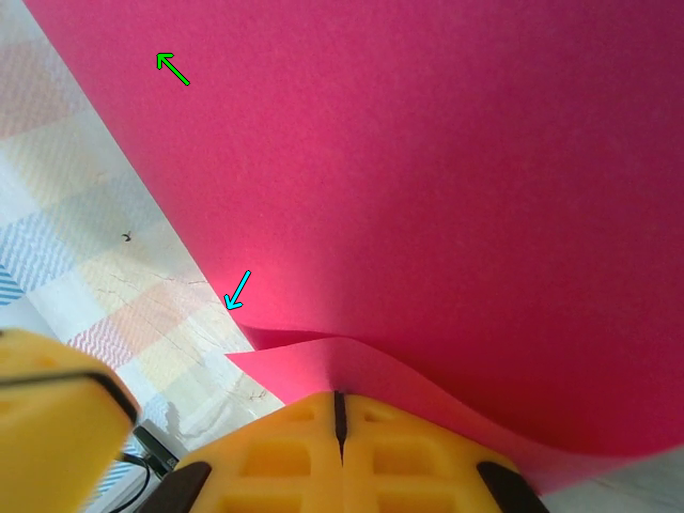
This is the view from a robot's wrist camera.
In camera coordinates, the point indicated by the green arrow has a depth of 6.6 cm.
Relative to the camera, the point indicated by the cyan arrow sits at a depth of 10.5 cm.
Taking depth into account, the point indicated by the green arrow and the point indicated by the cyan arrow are 5.9 cm apart.
